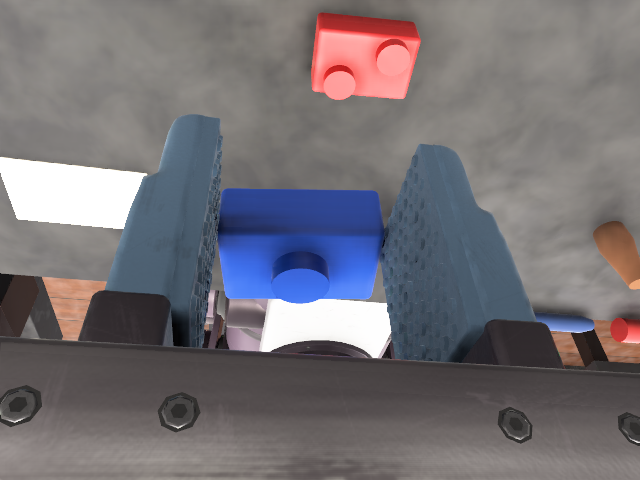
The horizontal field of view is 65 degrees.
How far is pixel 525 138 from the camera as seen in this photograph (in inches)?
12.41

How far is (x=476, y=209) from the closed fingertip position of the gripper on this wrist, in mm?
44

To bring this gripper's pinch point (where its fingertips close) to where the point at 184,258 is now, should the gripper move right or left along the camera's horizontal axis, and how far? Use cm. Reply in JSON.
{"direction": "left", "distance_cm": 2.0}

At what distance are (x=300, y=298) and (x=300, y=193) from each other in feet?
0.10

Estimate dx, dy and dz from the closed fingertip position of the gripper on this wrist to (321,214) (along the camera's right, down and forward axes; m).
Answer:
(0.003, 0.006, 0.006)

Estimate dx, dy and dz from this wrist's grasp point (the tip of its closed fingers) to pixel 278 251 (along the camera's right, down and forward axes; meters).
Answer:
(-0.009, 0.016, 0.007)

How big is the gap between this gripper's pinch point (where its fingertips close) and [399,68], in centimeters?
14.4

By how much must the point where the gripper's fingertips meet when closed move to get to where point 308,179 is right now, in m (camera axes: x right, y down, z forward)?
(-0.005, -0.027, 0.203)

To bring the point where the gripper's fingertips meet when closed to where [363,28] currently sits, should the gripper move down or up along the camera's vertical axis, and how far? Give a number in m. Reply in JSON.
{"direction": "up", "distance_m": 0.089}

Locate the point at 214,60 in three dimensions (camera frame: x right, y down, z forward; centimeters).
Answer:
(-5.6, -9.5, 27.0)

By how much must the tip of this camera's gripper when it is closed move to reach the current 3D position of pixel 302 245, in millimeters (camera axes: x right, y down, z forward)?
(-2, 14, 5)

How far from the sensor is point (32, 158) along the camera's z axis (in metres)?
0.31

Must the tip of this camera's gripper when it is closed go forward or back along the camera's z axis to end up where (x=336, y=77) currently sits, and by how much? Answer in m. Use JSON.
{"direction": "forward", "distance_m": 0.120}

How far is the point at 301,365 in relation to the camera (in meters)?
0.07

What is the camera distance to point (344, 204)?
14.0cm

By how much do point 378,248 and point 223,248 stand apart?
0.137ft

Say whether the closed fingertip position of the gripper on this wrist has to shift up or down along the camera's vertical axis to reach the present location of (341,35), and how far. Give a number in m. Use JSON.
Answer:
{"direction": "up", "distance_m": 0.084}

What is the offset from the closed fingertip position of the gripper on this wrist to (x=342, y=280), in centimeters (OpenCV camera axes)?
(0.9, 2.5, 1.7)

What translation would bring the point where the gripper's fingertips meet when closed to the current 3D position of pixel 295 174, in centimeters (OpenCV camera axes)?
(-1.3, -3.0, 19.9)

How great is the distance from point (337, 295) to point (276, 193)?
3.6cm
